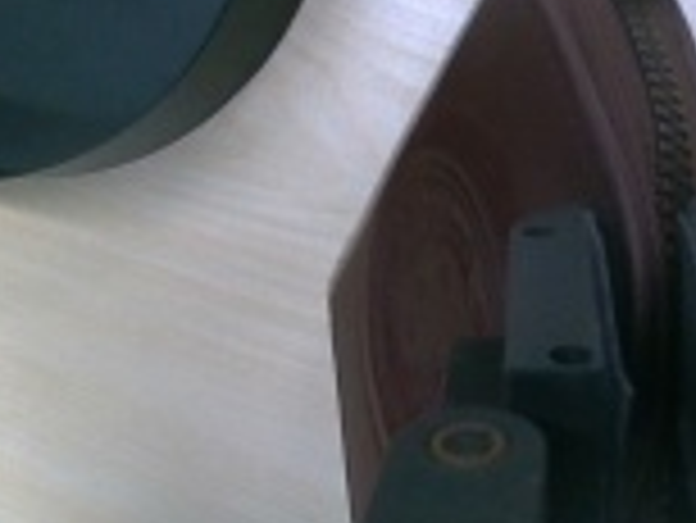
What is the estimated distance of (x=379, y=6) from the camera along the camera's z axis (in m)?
0.222

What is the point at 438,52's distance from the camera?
21.9 cm

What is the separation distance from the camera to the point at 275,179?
0.769 ft

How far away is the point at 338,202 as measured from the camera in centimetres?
23.0

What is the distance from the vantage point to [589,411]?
0.250 feet

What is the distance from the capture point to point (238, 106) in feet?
0.774

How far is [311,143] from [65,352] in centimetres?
8.0

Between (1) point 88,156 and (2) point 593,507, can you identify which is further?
(1) point 88,156

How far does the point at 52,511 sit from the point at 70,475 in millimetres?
11

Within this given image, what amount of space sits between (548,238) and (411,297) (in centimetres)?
6.7

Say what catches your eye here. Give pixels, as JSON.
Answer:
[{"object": "zipper", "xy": [657, 93]}]

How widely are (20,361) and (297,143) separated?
89 millimetres

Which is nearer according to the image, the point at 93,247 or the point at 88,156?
the point at 88,156

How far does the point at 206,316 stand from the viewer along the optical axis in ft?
0.798

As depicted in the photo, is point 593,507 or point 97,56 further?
point 97,56

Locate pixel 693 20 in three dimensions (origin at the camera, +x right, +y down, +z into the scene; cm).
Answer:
(7.3, -5.1, 19.9)

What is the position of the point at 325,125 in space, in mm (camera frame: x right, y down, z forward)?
(-4, -31, 229)

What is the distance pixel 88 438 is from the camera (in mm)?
257
